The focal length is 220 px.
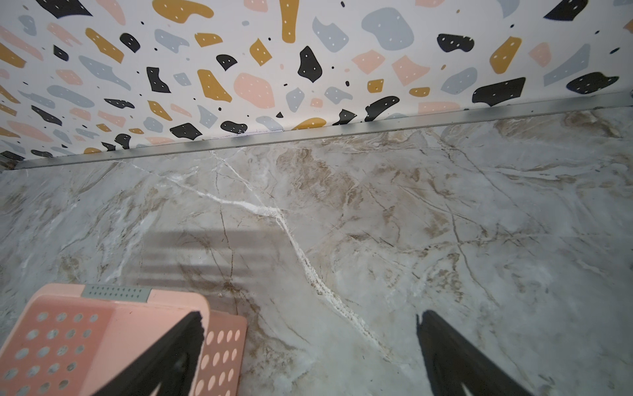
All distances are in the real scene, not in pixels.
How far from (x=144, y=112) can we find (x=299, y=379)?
1.430 feet

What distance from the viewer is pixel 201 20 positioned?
0.25 metres

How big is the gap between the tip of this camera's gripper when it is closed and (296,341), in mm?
155

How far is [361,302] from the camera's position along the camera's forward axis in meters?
0.22

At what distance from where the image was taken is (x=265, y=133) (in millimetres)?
387

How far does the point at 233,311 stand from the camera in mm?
249

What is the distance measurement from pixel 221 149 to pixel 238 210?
0.409 ft

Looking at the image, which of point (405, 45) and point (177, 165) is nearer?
point (405, 45)

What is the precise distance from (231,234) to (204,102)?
206mm

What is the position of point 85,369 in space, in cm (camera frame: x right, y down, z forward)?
(-25.2, 18.1, 24.6)

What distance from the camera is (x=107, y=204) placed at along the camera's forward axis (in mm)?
377

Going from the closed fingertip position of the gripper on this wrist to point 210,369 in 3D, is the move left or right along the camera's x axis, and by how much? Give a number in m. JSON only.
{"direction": "left", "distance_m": 0.078}

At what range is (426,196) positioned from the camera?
0.26 meters

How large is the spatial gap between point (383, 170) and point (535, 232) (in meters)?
0.16

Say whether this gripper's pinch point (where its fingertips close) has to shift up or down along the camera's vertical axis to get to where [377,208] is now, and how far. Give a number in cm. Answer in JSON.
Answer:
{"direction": "up", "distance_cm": 3.6}

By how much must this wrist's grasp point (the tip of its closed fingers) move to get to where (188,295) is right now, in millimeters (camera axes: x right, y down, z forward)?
(-99, 26, 86)

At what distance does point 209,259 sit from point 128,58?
0.28 meters

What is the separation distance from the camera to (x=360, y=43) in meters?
0.26

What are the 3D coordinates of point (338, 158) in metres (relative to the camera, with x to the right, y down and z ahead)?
(0.037, -0.048, 0.310)

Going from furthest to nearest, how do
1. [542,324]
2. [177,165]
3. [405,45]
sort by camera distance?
[177,165]
[405,45]
[542,324]

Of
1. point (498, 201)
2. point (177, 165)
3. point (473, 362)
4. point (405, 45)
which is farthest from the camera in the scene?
point (177, 165)

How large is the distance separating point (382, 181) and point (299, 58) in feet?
0.59

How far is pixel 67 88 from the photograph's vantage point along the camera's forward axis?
34.9 cm

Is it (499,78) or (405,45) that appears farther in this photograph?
(499,78)

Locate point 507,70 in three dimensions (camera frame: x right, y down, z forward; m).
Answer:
(0.239, -0.143, 0.271)

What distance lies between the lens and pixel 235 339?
213mm

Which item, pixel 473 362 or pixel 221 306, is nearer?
pixel 473 362
